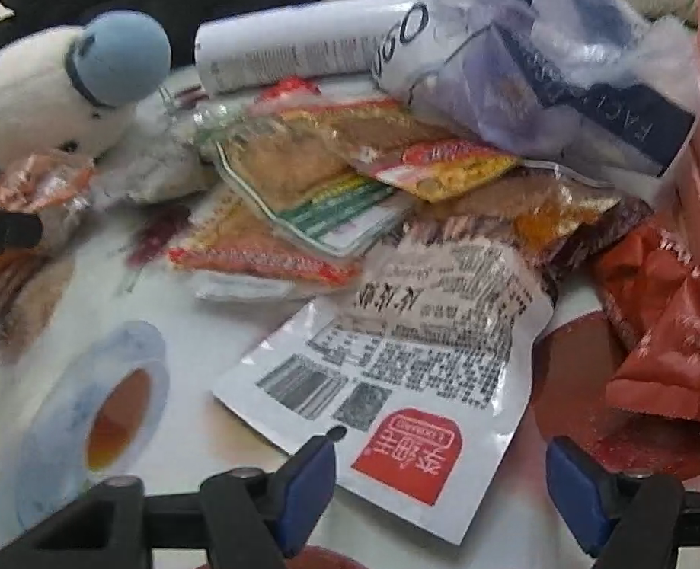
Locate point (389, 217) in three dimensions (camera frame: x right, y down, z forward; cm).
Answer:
(1.7, -3.0, 25.0)

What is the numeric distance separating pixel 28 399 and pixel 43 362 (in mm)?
23

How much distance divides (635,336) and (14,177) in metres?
0.342

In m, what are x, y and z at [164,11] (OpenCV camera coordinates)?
(-0.185, -0.260, 0.479)

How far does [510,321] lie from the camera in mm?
183

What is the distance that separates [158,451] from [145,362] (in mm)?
50

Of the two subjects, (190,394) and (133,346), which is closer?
(190,394)

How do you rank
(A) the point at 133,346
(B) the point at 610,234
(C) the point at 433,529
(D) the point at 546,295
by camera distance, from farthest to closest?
1. (A) the point at 133,346
2. (B) the point at 610,234
3. (D) the point at 546,295
4. (C) the point at 433,529

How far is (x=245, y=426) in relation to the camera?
0.207 m

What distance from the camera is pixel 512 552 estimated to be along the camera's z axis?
15.4 cm

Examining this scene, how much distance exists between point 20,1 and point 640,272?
66.7 centimetres

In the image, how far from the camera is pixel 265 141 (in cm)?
30.6

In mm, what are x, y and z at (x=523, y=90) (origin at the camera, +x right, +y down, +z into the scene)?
(83, -97, 259)

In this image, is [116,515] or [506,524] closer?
[116,515]

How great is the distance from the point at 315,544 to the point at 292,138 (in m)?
0.220

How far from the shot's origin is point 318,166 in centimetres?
29.8

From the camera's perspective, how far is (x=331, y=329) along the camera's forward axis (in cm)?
23.0

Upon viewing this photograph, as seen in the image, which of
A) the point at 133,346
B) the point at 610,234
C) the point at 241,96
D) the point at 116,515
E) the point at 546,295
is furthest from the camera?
the point at 241,96

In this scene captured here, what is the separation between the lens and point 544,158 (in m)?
0.273

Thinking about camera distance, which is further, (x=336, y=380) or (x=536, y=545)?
(x=336, y=380)

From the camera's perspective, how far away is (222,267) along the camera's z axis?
0.841ft

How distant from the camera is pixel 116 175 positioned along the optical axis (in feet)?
1.022

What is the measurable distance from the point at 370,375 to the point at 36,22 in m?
0.574
